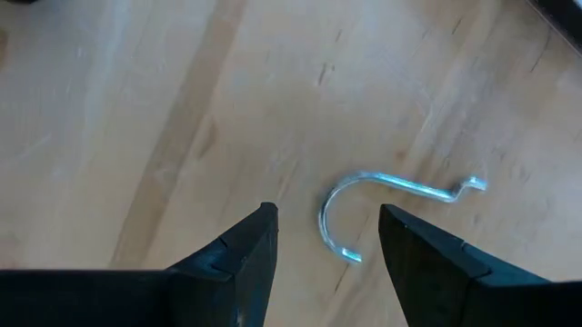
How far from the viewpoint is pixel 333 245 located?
133 millimetres

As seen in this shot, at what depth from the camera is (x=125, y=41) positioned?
12.0 cm

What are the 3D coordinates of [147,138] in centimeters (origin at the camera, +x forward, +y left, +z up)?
(12.6, 6.3, 1.2)

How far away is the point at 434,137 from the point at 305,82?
6.0 cm

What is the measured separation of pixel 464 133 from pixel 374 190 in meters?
0.045

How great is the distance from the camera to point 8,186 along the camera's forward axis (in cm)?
12.9

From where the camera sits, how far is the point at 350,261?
0.440 ft

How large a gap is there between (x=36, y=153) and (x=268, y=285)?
11.8 centimetres

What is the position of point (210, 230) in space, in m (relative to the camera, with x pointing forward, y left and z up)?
(0.132, 0.037, -0.029)

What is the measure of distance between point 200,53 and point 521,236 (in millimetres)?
163

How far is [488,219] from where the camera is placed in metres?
0.131

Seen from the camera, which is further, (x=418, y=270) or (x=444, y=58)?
(x=444, y=58)

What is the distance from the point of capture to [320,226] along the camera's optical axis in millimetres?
132

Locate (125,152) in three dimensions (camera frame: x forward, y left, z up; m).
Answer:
(0.127, 0.073, 0.006)

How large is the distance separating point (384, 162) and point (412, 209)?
0.025 m

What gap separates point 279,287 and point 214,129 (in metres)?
0.078

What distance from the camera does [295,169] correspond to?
0.419 feet

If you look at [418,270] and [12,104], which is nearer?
[418,270]

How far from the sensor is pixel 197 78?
0.401 feet

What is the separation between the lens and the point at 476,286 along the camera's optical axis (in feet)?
0.179
